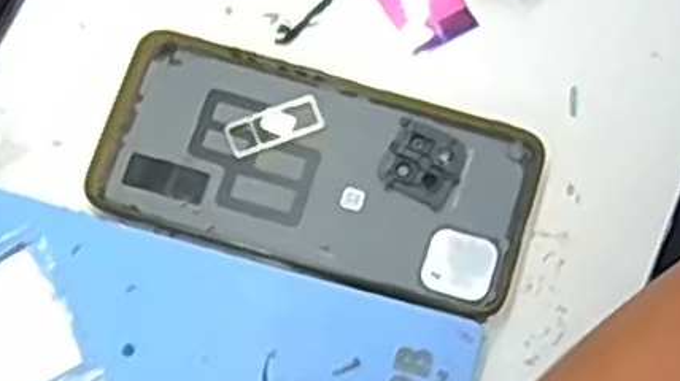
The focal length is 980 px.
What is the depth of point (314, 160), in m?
0.378
